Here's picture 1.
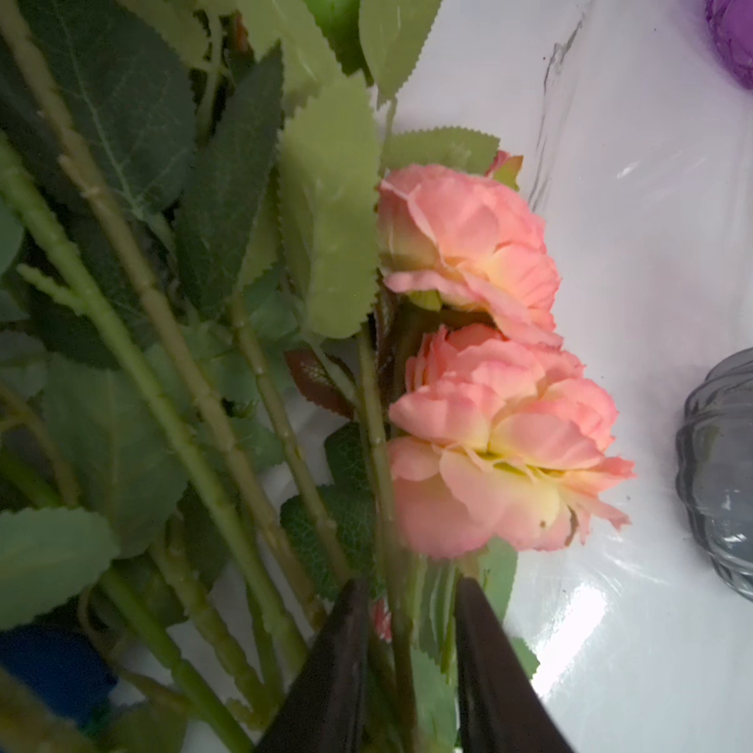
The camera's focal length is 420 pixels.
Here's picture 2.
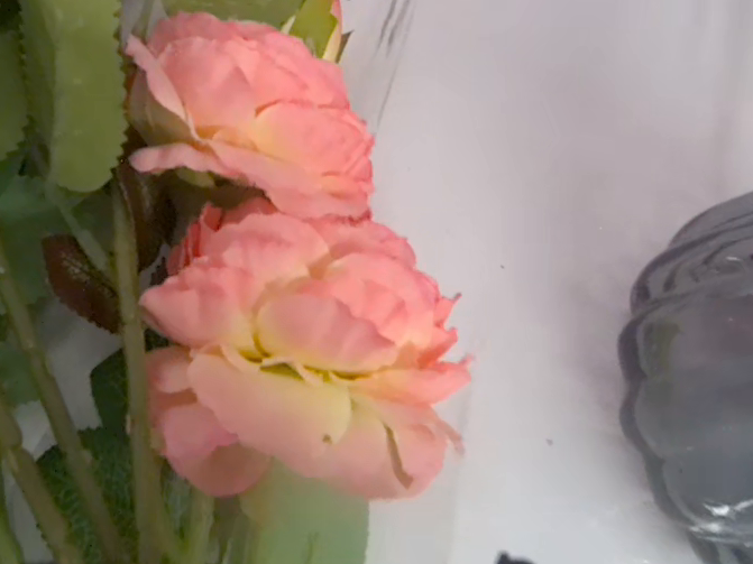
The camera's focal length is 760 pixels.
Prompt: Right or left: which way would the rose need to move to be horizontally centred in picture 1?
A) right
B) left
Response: B

